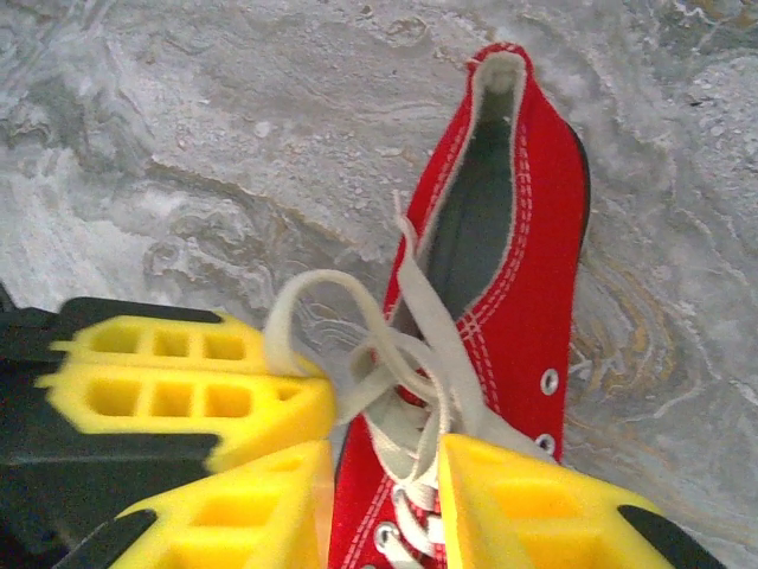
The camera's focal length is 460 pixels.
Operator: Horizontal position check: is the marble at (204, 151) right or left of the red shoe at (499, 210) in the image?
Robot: left
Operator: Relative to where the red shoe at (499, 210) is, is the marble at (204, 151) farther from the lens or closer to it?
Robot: farther
